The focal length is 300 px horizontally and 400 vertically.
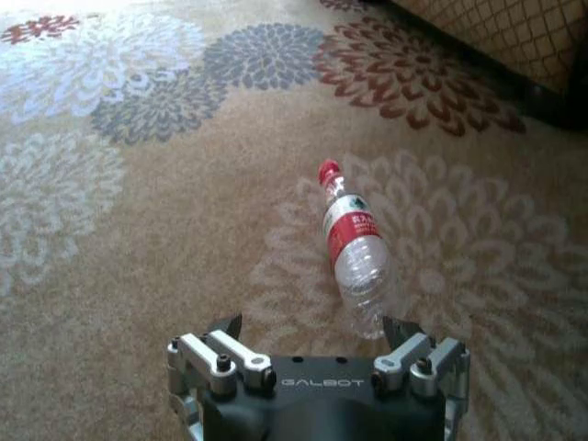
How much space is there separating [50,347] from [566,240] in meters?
0.645

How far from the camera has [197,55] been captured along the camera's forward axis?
79.8 cm

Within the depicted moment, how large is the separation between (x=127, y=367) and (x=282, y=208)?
24.5 centimetres

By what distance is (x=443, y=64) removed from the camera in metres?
0.741

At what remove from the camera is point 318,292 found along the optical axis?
1.193 ft

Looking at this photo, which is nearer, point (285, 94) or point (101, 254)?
point (101, 254)

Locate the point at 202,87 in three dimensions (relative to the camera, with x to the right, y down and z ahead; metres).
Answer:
(-0.218, -0.234, 0.686)

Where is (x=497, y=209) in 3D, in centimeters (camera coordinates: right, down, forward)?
(29.5, -1.5, 43.8)

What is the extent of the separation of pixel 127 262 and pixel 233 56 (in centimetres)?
54.3

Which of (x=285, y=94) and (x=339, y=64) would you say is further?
(x=339, y=64)

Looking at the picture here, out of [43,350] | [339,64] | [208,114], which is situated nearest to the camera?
[43,350]

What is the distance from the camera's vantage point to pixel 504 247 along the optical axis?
1.301 ft

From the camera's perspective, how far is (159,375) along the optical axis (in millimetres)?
309

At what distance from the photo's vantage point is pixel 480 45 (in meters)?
0.644

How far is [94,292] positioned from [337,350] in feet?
0.984

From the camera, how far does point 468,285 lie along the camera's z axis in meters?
0.365

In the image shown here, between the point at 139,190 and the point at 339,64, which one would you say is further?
the point at 339,64

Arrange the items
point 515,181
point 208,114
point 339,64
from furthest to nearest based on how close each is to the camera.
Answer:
point 339,64 → point 208,114 → point 515,181

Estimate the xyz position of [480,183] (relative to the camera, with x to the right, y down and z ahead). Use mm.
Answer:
(293, -48, 474)

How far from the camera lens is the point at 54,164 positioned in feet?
1.717

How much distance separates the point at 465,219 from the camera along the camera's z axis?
1.410ft

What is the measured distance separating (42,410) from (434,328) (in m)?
0.406

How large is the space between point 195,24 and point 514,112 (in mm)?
893
